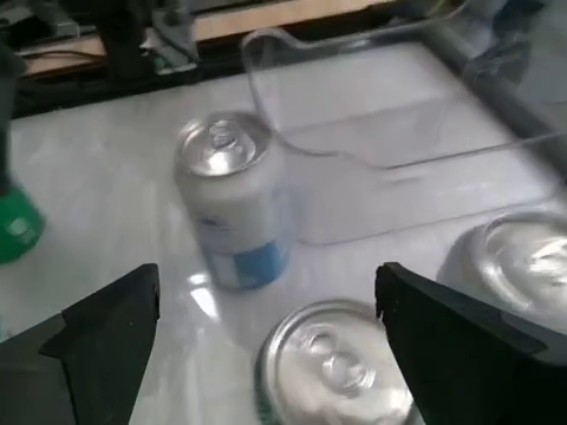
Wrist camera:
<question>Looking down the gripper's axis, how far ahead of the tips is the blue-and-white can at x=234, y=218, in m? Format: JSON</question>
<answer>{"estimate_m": 0.109}</answer>
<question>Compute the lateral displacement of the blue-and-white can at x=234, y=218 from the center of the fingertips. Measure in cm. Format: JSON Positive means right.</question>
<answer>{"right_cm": -1.1}</answer>
